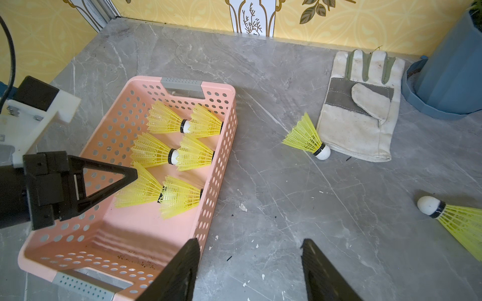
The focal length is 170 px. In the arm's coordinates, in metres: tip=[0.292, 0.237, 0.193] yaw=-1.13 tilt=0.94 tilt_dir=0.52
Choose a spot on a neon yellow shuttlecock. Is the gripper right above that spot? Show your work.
Neon yellow shuttlecock: at (302, 138)
Where the gripper would land: (260, 246)
Offset right in the picture ≈ 0.075 m
Offset up in the picture ≈ 0.150 m
Picture right, in the arm's axes = (cos(yaw), sin(yaw)) = (cos(-1.13), sin(-1.13)) = (0.427, -0.904)
Picture up, in the arm's axes = (-sin(yaw), cos(yaw)) = (0.904, 0.427)
Move = offset right × picture right + offset up × picture up = 0.075 × (0.427, -0.904) + 0.150 × (0.904, 0.427) = (0.168, -0.004) m
New position = tip + move = (0.292, 0.237) + (0.168, -0.004) = (0.460, 0.233) m
Distance to move = √(0.168² + (-0.004)²) = 0.168 m
Lined up (within 0.02 m)? 0.168 ≥ 0.02, so no
